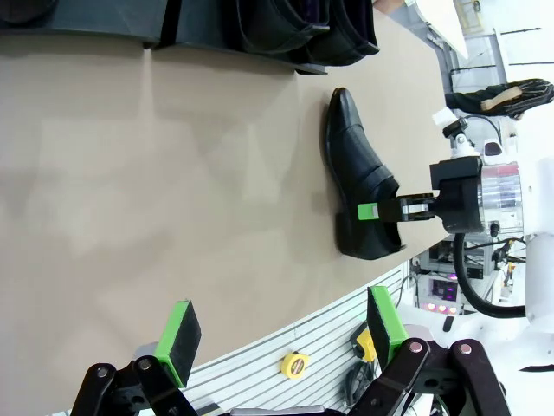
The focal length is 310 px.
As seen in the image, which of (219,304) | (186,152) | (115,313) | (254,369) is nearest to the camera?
(115,313)

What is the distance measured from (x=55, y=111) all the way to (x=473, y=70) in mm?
4652

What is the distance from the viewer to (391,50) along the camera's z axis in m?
0.636

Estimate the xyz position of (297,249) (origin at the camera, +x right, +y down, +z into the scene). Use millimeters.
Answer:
(29, 52, 455)

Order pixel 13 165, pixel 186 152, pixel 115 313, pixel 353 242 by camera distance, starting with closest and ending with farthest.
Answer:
pixel 13 165 → pixel 115 313 → pixel 186 152 → pixel 353 242

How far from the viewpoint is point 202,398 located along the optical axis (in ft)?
1.677

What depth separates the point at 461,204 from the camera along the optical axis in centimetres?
32.8

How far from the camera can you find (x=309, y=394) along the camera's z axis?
0.702m

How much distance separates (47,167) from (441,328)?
937 millimetres

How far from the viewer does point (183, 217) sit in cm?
34.0

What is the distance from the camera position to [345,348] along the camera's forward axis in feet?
2.568

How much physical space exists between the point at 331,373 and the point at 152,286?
616 mm

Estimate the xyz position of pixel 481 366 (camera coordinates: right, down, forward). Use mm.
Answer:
(67, 50, 79)

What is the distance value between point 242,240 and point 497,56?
4.494m

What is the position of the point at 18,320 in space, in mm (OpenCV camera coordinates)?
(-252, 104, 218)

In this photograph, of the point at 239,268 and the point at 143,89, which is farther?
the point at 239,268

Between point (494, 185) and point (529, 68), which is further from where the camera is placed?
point (529, 68)

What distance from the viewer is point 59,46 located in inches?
9.11

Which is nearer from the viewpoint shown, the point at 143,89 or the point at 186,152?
the point at 143,89

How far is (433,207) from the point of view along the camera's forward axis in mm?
357

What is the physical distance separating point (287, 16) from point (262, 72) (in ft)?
0.574

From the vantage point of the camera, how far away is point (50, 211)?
0.245 meters

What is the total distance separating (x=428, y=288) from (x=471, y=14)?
372.4 cm
